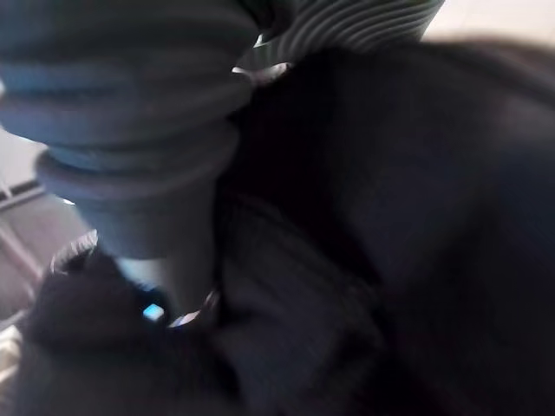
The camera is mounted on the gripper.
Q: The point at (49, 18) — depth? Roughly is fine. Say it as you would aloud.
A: Eight centimetres.
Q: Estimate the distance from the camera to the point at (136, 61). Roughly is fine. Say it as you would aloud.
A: Nine centimetres.
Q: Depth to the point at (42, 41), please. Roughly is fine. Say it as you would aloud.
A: Eight centimetres.
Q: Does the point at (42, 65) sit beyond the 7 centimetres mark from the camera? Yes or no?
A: Yes.
